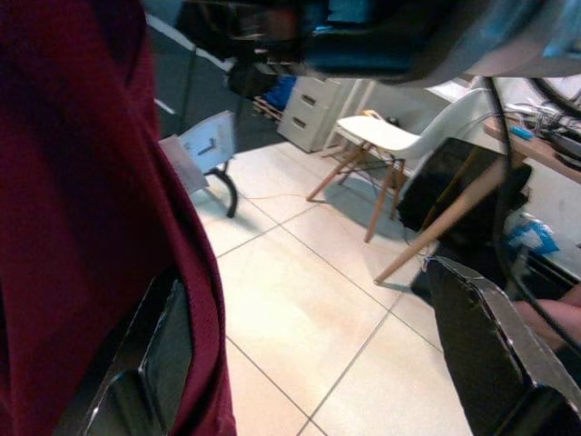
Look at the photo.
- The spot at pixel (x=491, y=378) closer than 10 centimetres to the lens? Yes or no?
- yes
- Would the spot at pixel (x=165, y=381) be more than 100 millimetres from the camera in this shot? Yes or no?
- no
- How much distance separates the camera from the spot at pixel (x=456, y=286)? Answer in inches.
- 3.5 inches
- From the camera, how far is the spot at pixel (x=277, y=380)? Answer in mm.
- 993 millimetres
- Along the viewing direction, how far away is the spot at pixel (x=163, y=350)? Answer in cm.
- 7.5 centimetres
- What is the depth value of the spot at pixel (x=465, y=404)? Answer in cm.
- 7.9 centimetres
